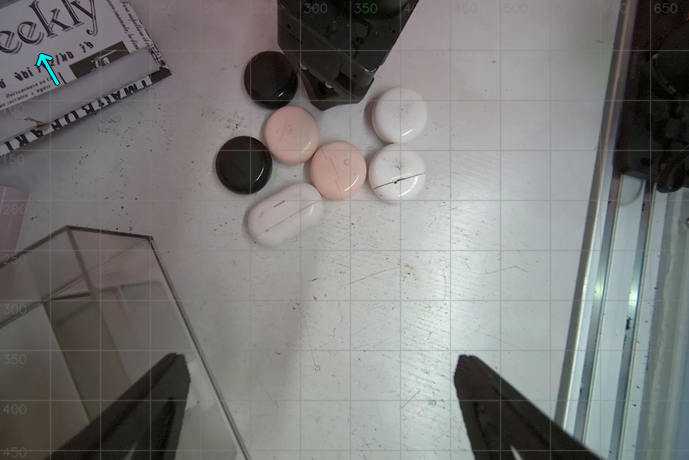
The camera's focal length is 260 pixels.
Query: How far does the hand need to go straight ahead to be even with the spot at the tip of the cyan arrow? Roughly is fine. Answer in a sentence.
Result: Along the tool axis, the spot at the tip of the cyan arrow sits beyond the tool tip by 17 cm.
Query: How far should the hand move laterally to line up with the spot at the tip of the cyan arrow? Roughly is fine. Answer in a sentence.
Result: The left/right gap between the gripper fingers and the spot at the tip of the cyan arrow measures 23 cm to the left.
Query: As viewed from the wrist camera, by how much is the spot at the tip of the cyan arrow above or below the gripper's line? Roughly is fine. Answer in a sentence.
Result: Aligning the fingers with the spot at the tip of the cyan arrow, as seen in the wrist camera, takes a vertical move of 11 cm up.
